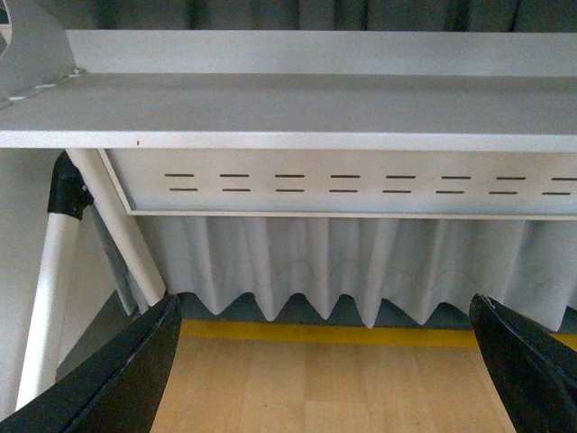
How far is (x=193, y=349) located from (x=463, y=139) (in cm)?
64.9

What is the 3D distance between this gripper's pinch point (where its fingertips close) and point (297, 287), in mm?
703

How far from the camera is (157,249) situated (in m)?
0.747

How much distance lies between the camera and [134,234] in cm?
63.1

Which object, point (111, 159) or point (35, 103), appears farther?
point (111, 159)

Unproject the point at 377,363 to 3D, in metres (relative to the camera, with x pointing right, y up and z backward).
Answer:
(0.184, -0.294, -0.741)

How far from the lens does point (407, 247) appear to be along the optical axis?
732 millimetres

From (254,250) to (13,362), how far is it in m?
0.407

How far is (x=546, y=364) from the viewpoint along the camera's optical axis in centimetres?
7.2

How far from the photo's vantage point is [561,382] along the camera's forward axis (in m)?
0.069

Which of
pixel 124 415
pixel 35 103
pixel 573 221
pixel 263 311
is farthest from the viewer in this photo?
pixel 263 311

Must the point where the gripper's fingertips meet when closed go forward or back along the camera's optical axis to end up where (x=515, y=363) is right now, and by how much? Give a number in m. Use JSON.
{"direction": "back", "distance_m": 0.021}

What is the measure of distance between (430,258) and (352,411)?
0.324m

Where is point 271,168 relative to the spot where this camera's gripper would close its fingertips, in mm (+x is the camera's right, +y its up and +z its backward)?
(-34, 105, -461)

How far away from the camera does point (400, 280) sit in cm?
78.0

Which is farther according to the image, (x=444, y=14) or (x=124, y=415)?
(x=444, y=14)

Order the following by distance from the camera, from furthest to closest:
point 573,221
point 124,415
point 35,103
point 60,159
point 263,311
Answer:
point 263,311
point 573,221
point 60,159
point 35,103
point 124,415

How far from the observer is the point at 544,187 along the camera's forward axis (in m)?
0.592

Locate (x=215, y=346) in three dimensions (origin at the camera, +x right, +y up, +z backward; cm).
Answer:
(-15.4, -26.6, -76.5)

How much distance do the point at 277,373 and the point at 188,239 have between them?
0.325 metres

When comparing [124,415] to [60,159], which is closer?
[124,415]

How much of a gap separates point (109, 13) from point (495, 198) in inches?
26.16

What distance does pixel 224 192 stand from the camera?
0.584 metres

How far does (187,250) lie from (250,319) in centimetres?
22.6

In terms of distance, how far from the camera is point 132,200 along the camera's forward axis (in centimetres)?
56.7

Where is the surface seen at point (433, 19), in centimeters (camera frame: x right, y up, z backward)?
(20.8, 29.0, -51.1)

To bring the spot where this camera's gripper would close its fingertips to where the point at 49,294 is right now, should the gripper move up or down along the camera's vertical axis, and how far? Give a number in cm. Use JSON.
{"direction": "down", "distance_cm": 7.4}
